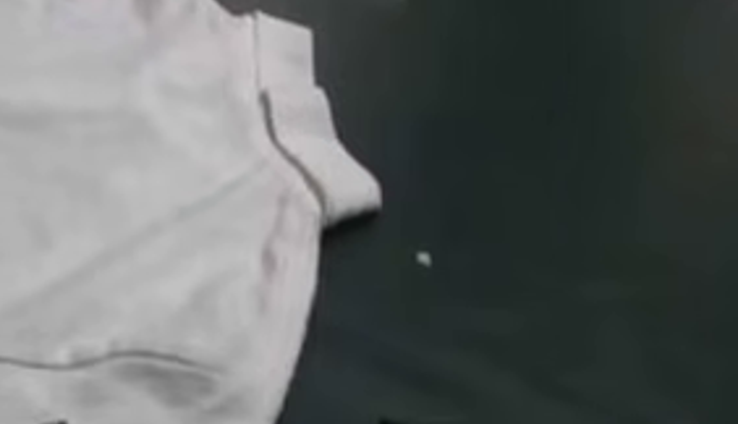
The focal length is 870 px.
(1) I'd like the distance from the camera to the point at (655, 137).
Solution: 44.1 cm
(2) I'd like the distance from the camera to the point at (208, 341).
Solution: 26.6 cm
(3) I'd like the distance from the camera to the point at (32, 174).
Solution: 33.0 cm
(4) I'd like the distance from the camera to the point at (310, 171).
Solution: 35.7 cm
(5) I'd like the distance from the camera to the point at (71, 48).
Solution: 43.1 cm
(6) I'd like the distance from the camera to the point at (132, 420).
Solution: 23.5 cm
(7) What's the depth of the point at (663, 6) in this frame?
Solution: 60.5 cm
